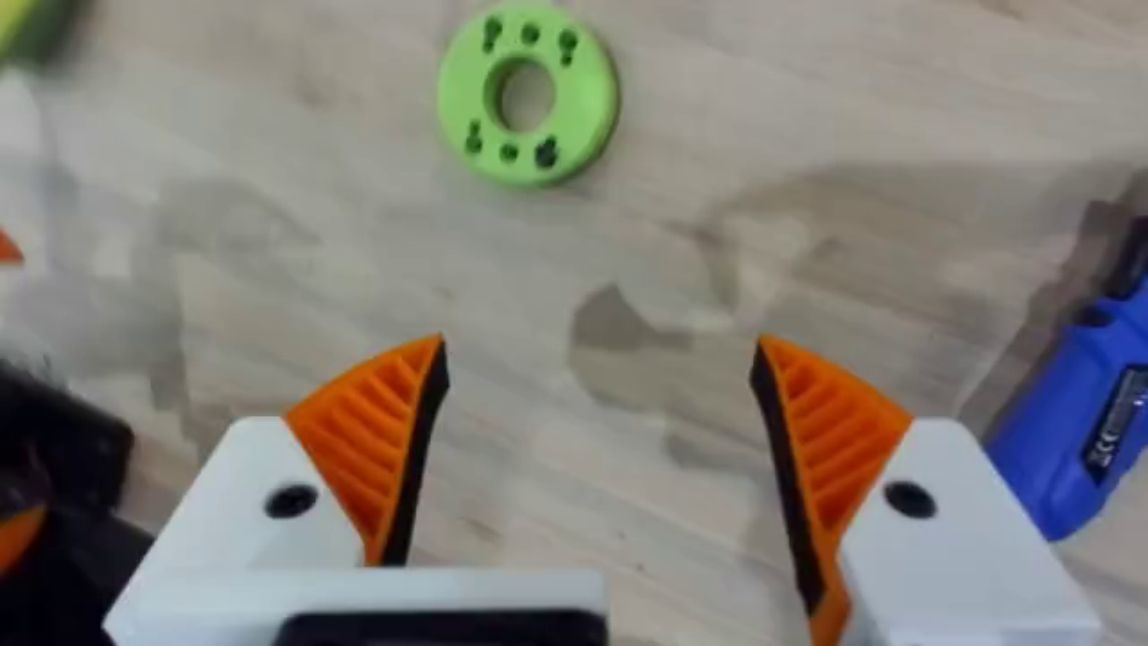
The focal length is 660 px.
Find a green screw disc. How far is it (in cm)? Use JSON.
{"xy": [521, 34], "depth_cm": 32.6}
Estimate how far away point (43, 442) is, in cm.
44.4
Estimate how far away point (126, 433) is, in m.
0.434
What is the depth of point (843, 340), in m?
0.331
